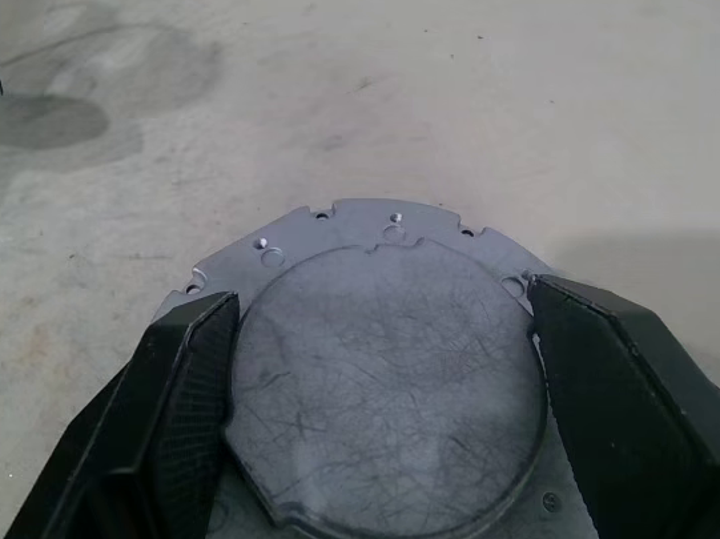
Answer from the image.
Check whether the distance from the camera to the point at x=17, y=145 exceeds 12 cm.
yes

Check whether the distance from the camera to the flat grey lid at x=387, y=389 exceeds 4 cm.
yes

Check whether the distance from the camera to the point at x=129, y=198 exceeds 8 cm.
yes

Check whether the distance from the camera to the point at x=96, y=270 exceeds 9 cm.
yes

